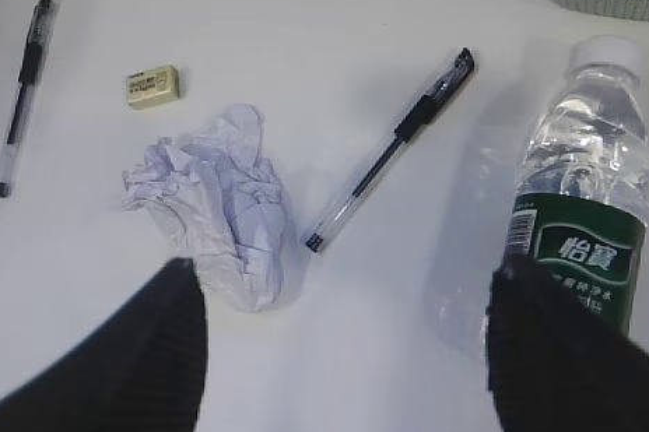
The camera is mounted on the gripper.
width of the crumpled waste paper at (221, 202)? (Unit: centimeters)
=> 7.3 centimeters.
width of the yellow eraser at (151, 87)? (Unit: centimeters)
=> 2.5 centimeters.
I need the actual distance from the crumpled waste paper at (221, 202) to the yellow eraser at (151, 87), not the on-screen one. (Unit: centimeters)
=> 12.7 centimeters.
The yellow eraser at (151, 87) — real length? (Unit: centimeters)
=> 3.5 centimeters.
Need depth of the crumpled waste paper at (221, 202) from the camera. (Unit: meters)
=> 0.363 meters.
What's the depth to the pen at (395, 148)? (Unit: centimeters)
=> 40.1 centimeters.
